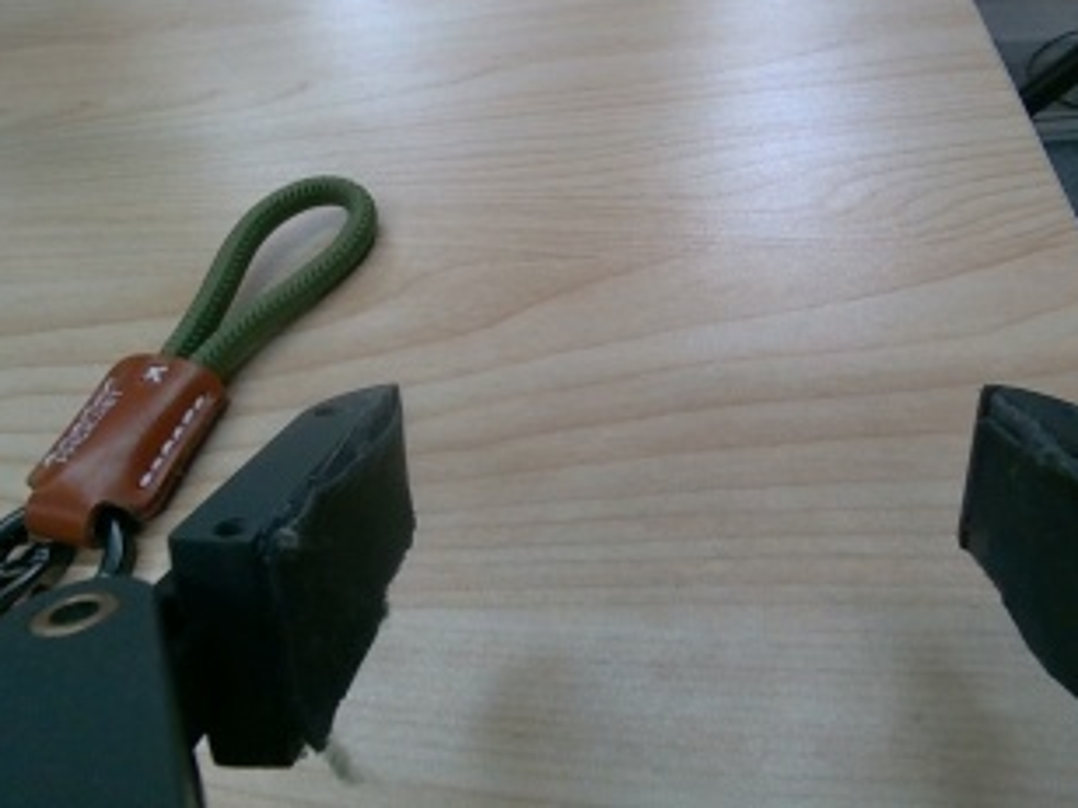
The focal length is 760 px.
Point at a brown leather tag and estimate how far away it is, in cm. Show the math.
Location: (113, 466)
Edges: (59, 540), (194, 365)
Size in pixels = sqrt((194 - 59)^2 + (540 - 365)^2) = 221 px
Actual size ≈ 3.9 cm
Distance = focal length * actual size / size in pixels = 760 * 3.9 / 221 = 13.4 cm
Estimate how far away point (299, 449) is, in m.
0.081
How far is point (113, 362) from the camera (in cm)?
17.5
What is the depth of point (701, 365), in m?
0.151
